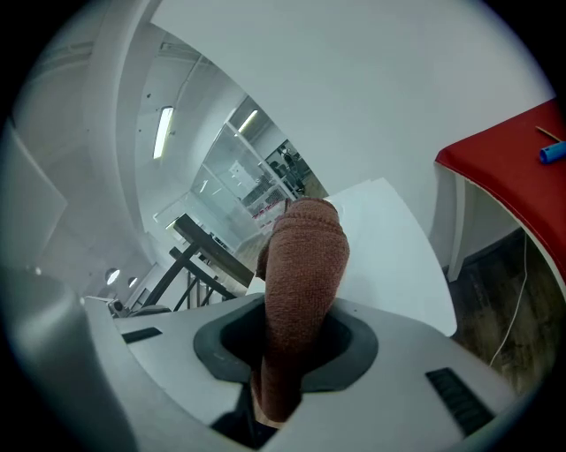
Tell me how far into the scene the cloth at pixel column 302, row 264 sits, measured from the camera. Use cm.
Depth: 7 cm.

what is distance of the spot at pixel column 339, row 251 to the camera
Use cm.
The camera is 8 cm from the spot at pixel column 339, row 251.

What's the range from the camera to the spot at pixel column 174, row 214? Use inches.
Looks like 122 in.

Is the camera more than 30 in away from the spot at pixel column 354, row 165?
No

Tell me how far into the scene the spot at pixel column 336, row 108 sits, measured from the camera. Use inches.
Close to 11 in.

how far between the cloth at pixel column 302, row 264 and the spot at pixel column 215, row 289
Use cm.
I'd say 138 cm.

